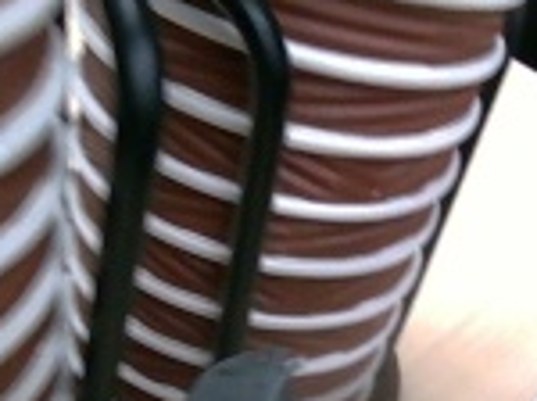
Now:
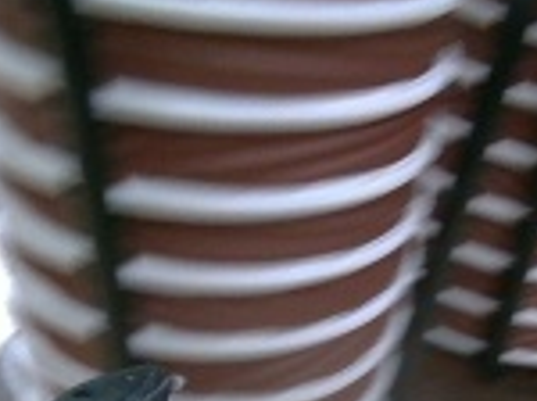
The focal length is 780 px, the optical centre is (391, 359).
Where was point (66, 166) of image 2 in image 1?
out of view
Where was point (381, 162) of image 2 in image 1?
out of view
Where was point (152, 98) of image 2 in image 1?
out of view
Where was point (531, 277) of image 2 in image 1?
hidden
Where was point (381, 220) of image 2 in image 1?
out of view
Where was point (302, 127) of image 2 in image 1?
out of view
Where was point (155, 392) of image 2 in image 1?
on the gripper
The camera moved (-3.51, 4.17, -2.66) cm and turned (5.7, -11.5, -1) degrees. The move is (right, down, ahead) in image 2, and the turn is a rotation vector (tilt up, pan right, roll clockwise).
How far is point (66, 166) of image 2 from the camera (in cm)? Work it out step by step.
Match in image 1: out of view, so can't triangulate
Depth by eye ~ 11.8 cm
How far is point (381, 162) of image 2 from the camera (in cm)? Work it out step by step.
Match in image 1: out of view, so can't triangulate
Depth by eye ~ 13.0 cm
